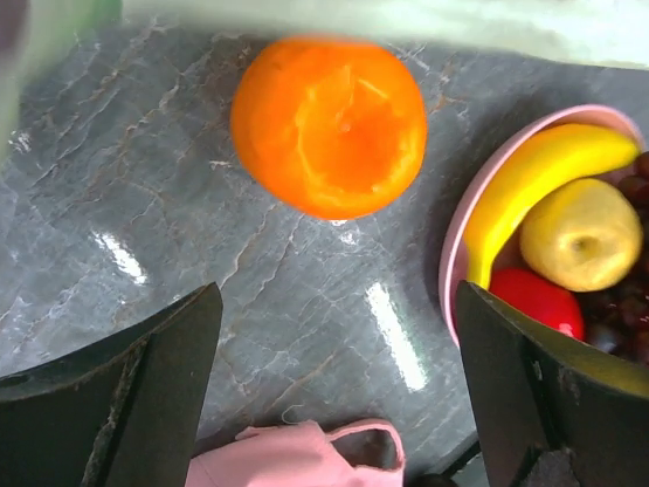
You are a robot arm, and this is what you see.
the orange near [330, 123] further than 9 centimeters from cam
Yep.

Estimate the depth separation of the point at [333, 379] relative to the point at [50, 84]. Report lengths in centimetres. No need to be exact. Digits only.
13

Can you tell how far the point at [199, 299] is from the camera in centimetres? No need to be exact. Digits only.
13

Estimate the distance between the camera and the point at [502, 144]. Report lengths in centimetres. No need to be exact. Digits only.
30

How far is the point at [313, 225] from me, looking through this camera in centimetres? No need to be exact. Digits only.
26

